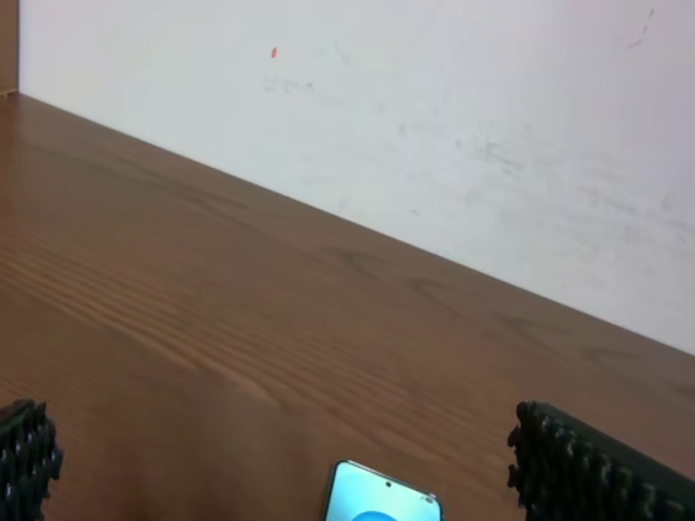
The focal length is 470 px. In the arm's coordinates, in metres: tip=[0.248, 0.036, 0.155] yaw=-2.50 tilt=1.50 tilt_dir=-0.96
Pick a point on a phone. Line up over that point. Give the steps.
Phone: at (367, 497)
Spot straight below the gripper: below the picture
Gap right in the picture: about 0.096 m
Gap up in the picture: about 0.100 m
Picture right, in the arm's axes = (cos(yaw), sin(yaw)) = (cos(-2.50), sin(-2.50)) = (-0.801, -0.598)
Picture up, in the arm's axes = (-sin(yaw), cos(yaw)) = (0.598, -0.801)
Move = gap right * picture right + gap up * picture up = 0.096 * (-0.801, -0.598) + 0.100 * (0.598, -0.801) = (-0.017, -0.138) m
New position = tip + move = (0.248, 0.036) + (-0.017, -0.138) = (0.231, -0.102) m
Distance to move = sqrt((-0.017)^2 + (-0.138)^2) = 0.139 m
Lined up before moving (within 0.02 m)? 0.139 >= 0.02, so no
